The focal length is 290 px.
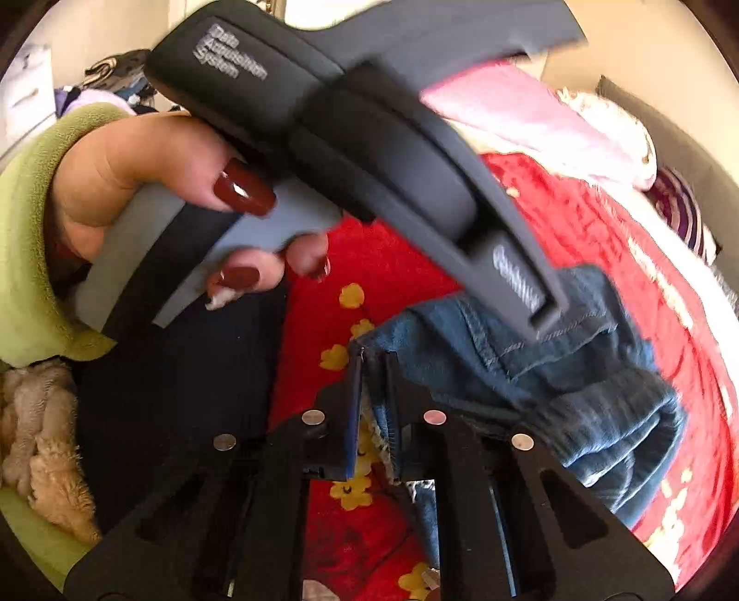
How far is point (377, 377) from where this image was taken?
0.124 metres

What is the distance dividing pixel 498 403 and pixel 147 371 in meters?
0.167

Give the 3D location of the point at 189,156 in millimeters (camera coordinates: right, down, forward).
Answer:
(-36, -28, 44)

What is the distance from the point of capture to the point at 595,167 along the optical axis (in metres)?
0.551

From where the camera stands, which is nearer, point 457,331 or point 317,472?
point 317,472

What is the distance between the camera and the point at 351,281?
0.637ft

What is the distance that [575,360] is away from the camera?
0.117 meters

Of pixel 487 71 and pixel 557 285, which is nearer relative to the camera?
pixel 557 285

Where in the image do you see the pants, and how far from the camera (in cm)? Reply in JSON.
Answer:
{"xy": [531, 374], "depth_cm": 11.2}

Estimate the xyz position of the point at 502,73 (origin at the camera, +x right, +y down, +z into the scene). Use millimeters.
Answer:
(343, -565, 502)

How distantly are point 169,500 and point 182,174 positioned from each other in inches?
2.82

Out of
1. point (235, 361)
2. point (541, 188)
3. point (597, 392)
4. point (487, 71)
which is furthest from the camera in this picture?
point (487, 71)

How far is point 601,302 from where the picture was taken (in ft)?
0.475

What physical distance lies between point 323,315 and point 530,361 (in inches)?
4.92

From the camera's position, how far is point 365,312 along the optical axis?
0.591ft

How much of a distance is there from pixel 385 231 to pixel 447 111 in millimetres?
491

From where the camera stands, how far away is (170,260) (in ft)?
0.252

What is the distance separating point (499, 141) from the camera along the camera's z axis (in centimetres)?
52.9
